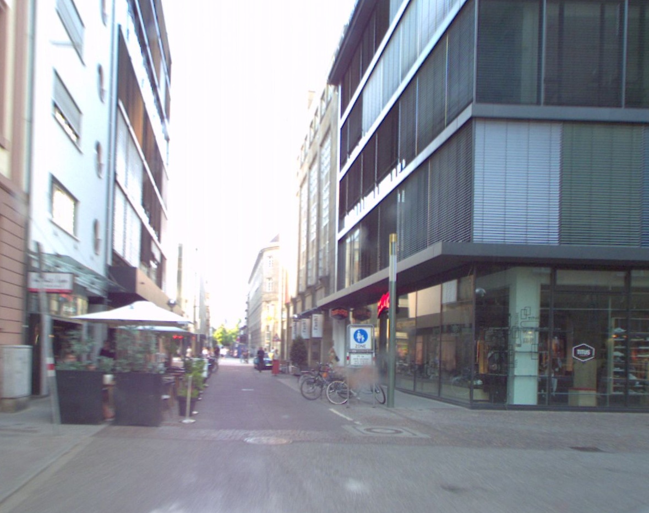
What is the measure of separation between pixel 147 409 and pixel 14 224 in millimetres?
5385

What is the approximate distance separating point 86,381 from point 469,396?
9.82 metres

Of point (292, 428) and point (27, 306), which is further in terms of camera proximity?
point (27, 306)

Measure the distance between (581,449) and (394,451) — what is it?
3.71 meters

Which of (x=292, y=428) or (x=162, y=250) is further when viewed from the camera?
(x=162, y=250)

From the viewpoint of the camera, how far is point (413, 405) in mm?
14995

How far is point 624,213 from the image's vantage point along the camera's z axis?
15702mm

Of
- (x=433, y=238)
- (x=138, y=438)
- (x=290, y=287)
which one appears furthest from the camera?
(x=290, y=287)

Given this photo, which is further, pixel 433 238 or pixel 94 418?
pixel 433 238

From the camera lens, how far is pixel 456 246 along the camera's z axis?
1411 cm

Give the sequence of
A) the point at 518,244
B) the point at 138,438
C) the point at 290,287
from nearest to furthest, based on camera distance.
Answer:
the point at 138,438 < the point at 518,244 < the point at 290,287

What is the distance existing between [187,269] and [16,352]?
67626 mm

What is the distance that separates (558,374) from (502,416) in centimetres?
285

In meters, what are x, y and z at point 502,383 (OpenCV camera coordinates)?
(4.59, 3.43, 14.99)

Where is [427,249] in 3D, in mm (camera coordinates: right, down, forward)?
(2943, -95, 17421)

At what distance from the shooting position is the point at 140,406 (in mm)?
9260

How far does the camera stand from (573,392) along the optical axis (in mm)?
15513

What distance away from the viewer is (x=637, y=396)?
17.6 meters

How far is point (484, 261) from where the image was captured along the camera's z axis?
48.8 ft

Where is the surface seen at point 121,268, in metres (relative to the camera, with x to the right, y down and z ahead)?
(-9.65, 0.50, 24.21)

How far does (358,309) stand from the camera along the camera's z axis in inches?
1041

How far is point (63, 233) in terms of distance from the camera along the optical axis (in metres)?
14.8

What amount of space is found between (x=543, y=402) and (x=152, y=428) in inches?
408
